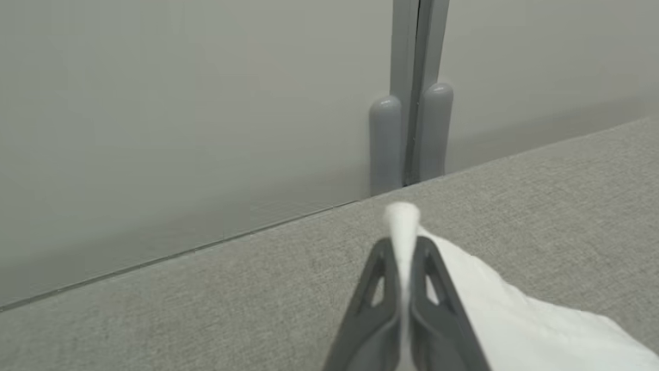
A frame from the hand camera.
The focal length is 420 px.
Input: i need the depth for the spot at (132, 96)
In centimeters, please. Number only.
Output: 42.5
Input: Does the spot at (641, 182) appear deeper in the image than the spot at (225, 95)? (Y/N)
Output: N
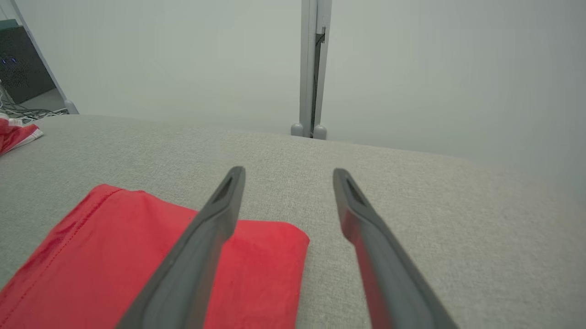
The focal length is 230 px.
Input: i need the depth for the spot at (439, 133)
In centimeters, please. Number only.
Output: 60.1
Input: Does the spot at (104, 241) appear deeper in the image than the spot at (496, 206)? (Y/N)
Output: N
